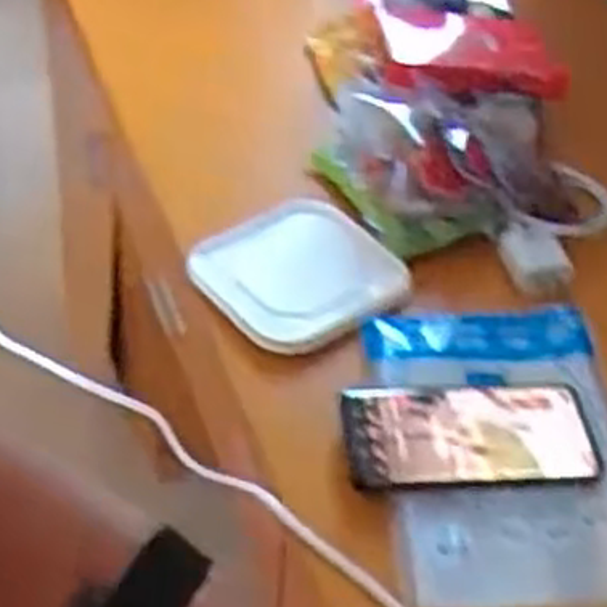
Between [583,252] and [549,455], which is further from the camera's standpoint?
[583,252]

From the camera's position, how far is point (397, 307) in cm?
78.4

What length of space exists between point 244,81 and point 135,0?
0.186 m

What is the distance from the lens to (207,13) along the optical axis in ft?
4.188

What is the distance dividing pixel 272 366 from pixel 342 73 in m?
0.344

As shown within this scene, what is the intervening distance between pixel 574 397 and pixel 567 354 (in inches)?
1.38

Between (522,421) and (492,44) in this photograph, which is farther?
(492,44)

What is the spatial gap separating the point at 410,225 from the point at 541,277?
0.353ft

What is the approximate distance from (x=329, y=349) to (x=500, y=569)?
190mm

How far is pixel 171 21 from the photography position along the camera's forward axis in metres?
1.296

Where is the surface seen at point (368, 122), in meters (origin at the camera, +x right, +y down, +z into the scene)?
(0.052, -0.144, 0.873)

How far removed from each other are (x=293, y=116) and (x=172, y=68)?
205mm

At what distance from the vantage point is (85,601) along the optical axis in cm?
35.8

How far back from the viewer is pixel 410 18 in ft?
3.183

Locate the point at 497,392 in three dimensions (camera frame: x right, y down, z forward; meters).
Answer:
(0.125, 0.057, 0.722)

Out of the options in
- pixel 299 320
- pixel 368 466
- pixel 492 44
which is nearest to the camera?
pixel 368 466

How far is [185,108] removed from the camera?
1.302 metres

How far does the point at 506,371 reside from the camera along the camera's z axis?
748mm

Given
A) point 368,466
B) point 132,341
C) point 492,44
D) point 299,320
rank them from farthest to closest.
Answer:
point 132,341 → point 492,44 → point 299,320 → point 368,466

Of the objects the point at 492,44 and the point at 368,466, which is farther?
the point at 492,44

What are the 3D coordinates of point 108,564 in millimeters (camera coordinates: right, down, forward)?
(-61, 81, 364)

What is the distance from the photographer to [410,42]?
98.7 cm

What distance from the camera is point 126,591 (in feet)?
1.184
